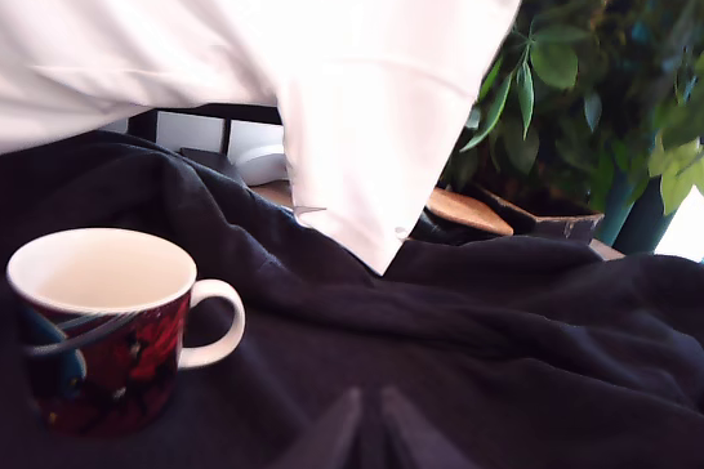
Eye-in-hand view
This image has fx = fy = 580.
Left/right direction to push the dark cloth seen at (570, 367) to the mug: left.
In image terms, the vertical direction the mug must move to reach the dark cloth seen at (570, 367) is down.
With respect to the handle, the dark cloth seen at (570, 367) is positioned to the right in the frame.
